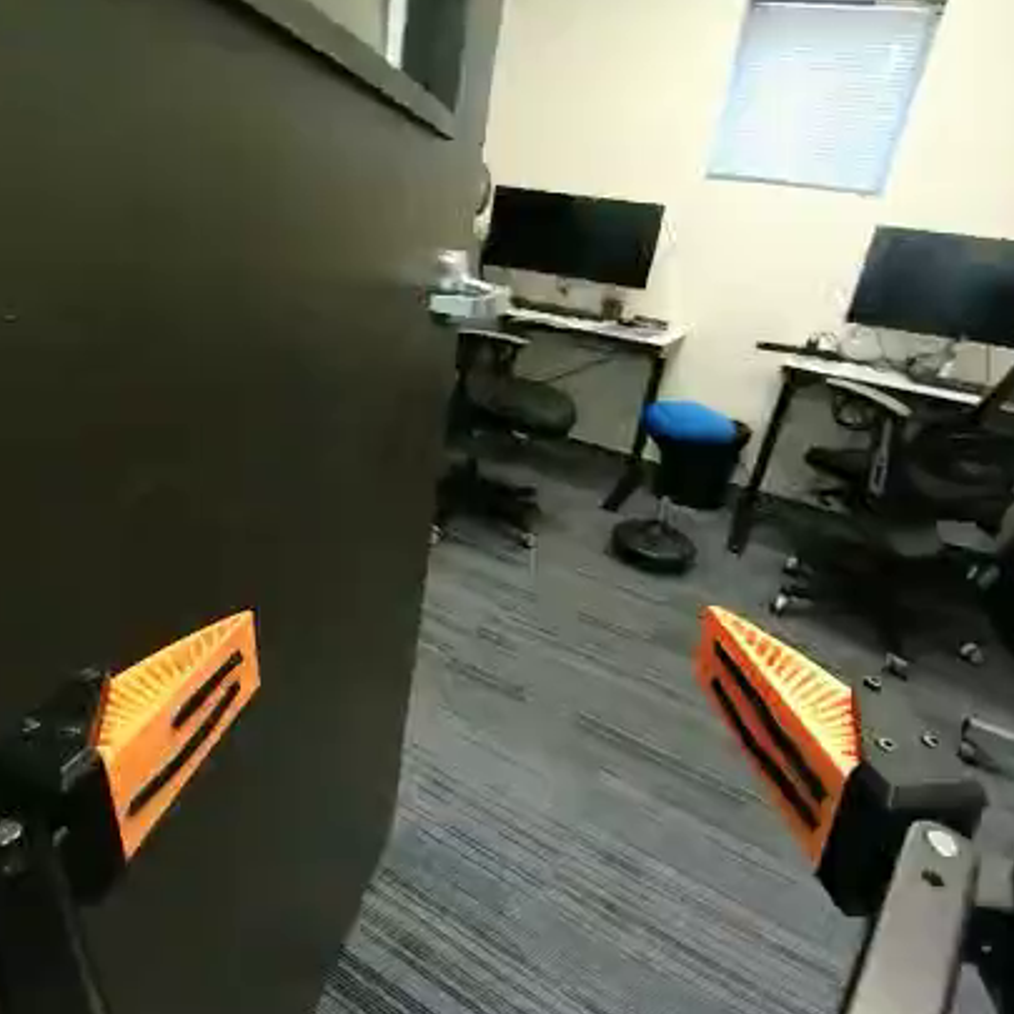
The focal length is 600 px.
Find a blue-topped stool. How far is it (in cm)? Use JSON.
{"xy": [699, 441], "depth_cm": 200.5}
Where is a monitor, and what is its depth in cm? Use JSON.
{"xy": [544, 229], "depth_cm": 278.8}
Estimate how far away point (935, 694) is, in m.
1.765
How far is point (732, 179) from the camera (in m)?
2.582
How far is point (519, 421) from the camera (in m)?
2.031
